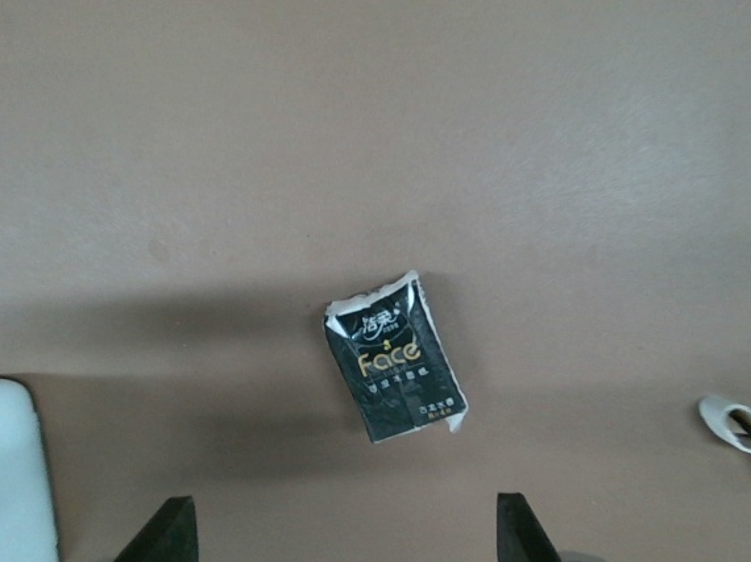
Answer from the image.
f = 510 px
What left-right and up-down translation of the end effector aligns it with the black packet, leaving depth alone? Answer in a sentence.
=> The horizontal and vertical correction to target the black packet is 1.2 cm right and 4.0 cm up.
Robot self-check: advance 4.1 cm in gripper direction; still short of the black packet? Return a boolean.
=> True
